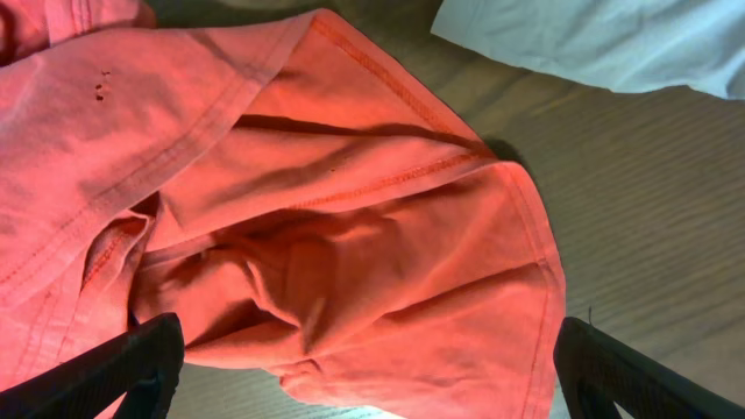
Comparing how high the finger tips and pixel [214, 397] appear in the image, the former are higher.
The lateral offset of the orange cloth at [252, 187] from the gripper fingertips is 63 mm left.
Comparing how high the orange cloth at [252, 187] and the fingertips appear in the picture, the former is higher.
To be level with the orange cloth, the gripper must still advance 115 mm.
